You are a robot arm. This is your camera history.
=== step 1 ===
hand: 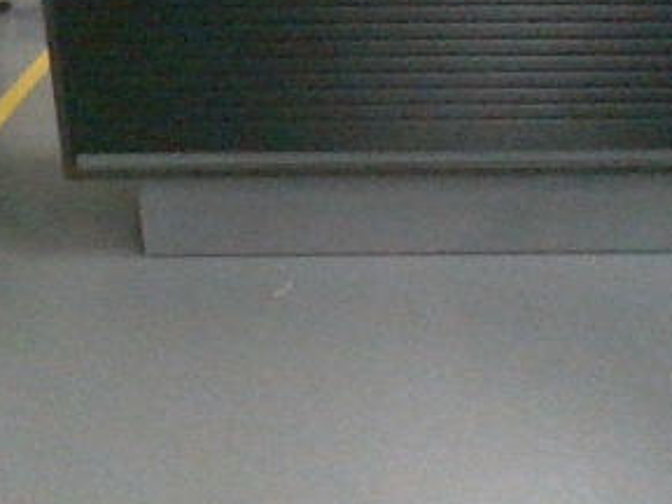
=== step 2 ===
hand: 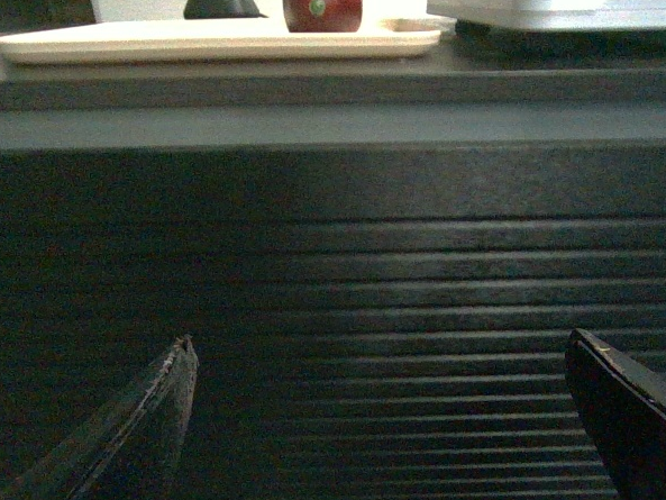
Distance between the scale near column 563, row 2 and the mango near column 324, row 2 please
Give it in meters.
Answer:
0.19 metres
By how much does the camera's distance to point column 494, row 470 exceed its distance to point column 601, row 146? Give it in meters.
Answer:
0.14 metres
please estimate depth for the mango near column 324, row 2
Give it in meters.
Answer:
0.37 metres
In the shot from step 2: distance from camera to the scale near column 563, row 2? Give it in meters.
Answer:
0.25 metres
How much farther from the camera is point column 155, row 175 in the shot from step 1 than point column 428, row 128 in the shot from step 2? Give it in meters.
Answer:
1.17 metres
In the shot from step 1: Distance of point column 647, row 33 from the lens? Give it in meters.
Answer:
1.34 metres
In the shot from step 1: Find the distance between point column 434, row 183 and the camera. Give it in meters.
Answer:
1.48 metres
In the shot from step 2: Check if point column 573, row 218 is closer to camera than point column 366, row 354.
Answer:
Yes
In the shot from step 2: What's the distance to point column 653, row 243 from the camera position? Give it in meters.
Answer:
0.29 metres
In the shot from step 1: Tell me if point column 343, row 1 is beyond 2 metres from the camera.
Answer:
No
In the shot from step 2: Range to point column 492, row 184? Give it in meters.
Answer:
0.27 metres
